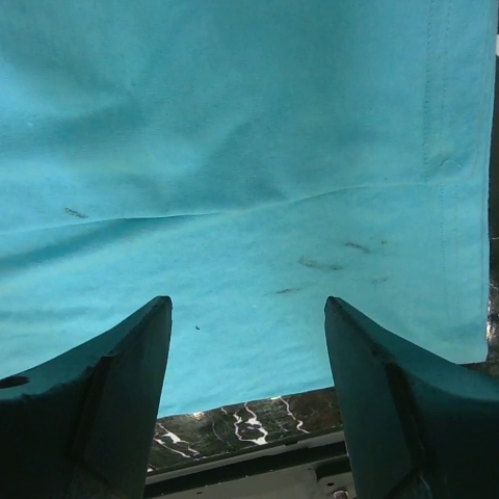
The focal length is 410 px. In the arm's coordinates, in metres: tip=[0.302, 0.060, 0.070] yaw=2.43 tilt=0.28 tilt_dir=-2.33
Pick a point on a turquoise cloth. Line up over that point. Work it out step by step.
Turquoise cloth: at (253, 160)
Going straight down, the gripper lands at: (246, 224)
Error right in the picture ≈ 0.003 m
Error up in the picture ≈ 0.033 m
Picture right, in the arm's axes = (cos(yaw), sin(yaw)) = (cos(2.43), sin(2.43)) = (-0.757, 0.653)
Picture up, in the arm's axes = (-sin(yaw), cos(yaw)) = (-0.653, -0.757)
Move = error right × picture right + error up × picture up = 0.003 × (-0.757, 0.653) + 0.033 × (-0.653, -0.757) = (-0.024, -0.023) m
New position = tip + move = (0.302, 0.060) + (-0.024, -0.023) = (0.278, 0.037) m
Distance to move = √((-0.024)² + (-0.023)²) = 0.033 m
Lined up before moving (within 0.02 m)? 0.033 ≥ 0.02, so no
